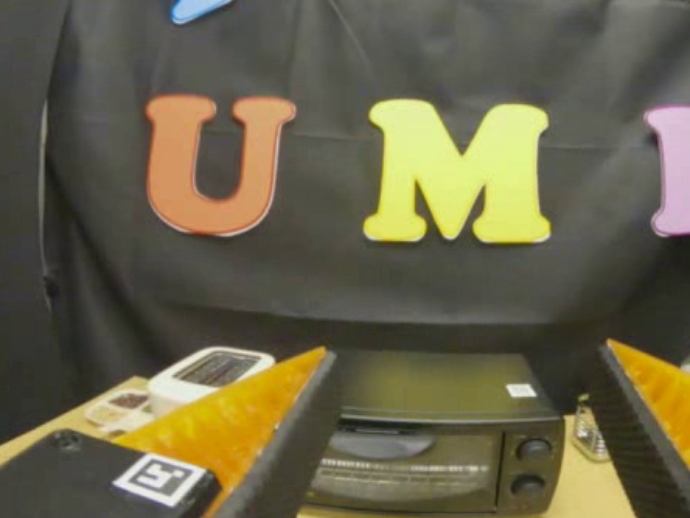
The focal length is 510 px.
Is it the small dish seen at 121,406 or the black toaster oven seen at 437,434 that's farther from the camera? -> the small dish
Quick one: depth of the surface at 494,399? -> 52.0cm
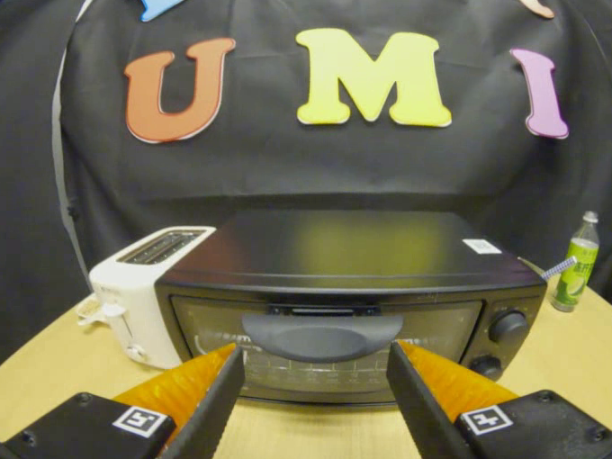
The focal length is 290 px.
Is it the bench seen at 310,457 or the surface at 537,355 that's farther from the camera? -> the surface at 537,355
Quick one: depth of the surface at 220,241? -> 29.4cm
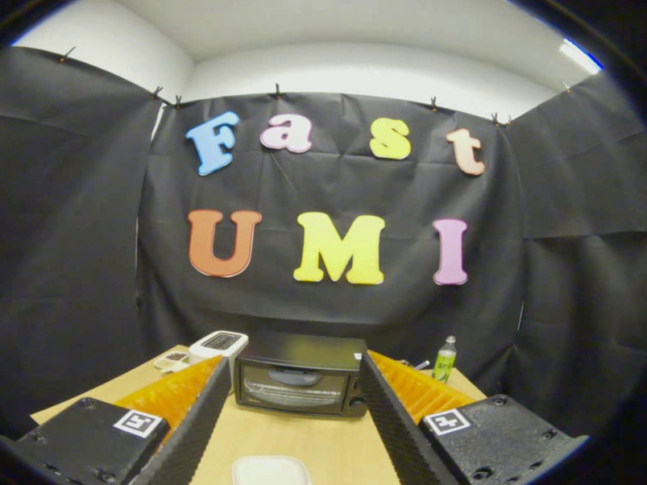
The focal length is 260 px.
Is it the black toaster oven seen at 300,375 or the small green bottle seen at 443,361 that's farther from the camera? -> the small green bottle
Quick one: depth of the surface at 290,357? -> 55.2cm
